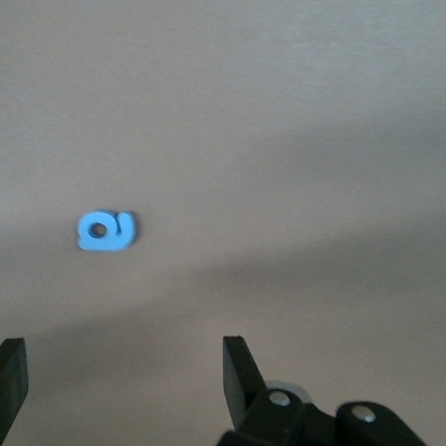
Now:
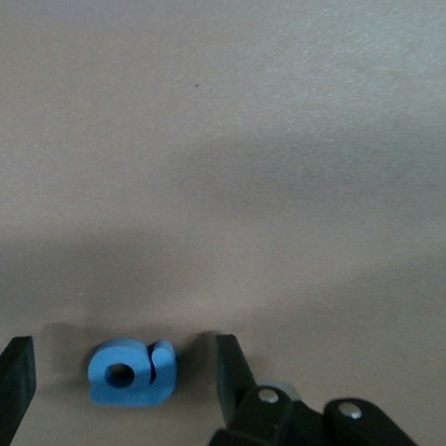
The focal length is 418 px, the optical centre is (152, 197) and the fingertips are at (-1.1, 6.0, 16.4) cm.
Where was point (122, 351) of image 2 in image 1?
[99, 213]
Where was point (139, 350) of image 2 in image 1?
[111, 215]
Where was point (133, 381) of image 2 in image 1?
[105, 234]
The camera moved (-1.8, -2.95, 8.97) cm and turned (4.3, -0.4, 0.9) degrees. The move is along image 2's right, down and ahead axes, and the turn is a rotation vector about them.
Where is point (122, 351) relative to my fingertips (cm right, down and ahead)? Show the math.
In image 1: (99, 213)
Lens distortion: small
Without the rotation = (99, 213) rotated by (-4.3, 0.4, -0.9) degrees = (102, 245)
Shift in y = 245 - 351 = -106 px
Pixels from centre = 245 - 197 = 48 px
Depth = (focal length * move down - pixels from centre * move ahead) / shift = (418 * (-2.95) - 48 * 8.97) / (-106) = (-1233.1 - 430.56) / (-106) = -1663.66 / (-106) = 15.7 cm
Right of the camera = (x - centre x) * depth / focal length = (122 - 152) * 15.7 / 418 = -1.1 cm
Down from the camera = (y - centre y) * depth / focal length = (351 - 197) * 15.7 / 418 = 5.8 cm
From the fingertips = (right, down, depth) - fingertips = (-1.1, 5.8, 15.7) - (-1.1, 6.0, 16.4) = (0.0, -0.2, -0.7) cm
Would closing now pinch that exact spot? yes
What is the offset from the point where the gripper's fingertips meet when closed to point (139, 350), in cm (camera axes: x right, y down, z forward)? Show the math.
In image 1: (111, 215)
Lens distortion: small
Without the rotation = (111, 215) rotated by (-4.3, 0.4, -0.9) degrees = (114, 247)
Shift in y = 247 - 350 = -103 px
Pixels from centre = 247 - 197 = 50 px
Depth = (focal length * move down - pixels from centre * move ahead) / shift = (418 * (-2.95) - 50 * 8.97) / (-103) = (-1233.1 - 448.5) / (-103) = -1681.6 / (-103) = 16.3 cm
Right of the camera = (x - centre x) * depth / focal length = (139 - 152) * 16.3 / 418 = -0.5 cm
Down from the camera = (y - centre y) * depth / focal length = (350 - 197) * 16.3 / 418 = 6.0 cm
From the fingertips = (right, down, depth) - fingertips = (-0.5, 6.0, 16.3) - (-1.1, 6.0, 16.4) = (0.6, 0.0, -0.1) cm
Would closing now pinch that exact spot? yes
